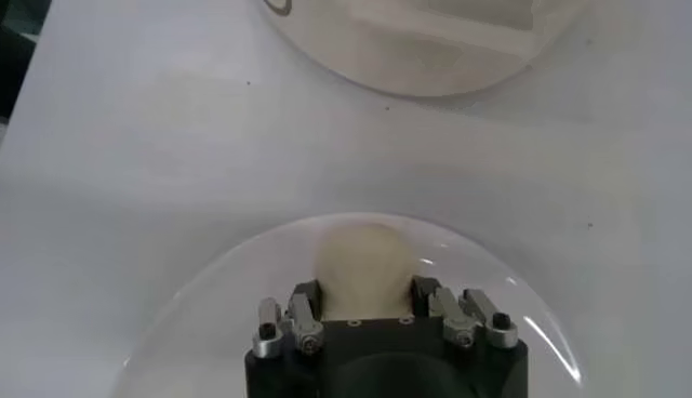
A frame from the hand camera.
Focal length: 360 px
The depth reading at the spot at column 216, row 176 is 26 cm.
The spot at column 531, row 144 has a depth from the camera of 30 cm.
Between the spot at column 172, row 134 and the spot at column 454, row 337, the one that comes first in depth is the spot at column 454, row 337.
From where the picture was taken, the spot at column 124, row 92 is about 26 cm away.
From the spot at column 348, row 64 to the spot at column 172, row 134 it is 14 cm.
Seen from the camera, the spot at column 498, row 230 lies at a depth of 28 cm.
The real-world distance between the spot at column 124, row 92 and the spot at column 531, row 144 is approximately 32 cm.
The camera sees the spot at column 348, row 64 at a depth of 27 cm.
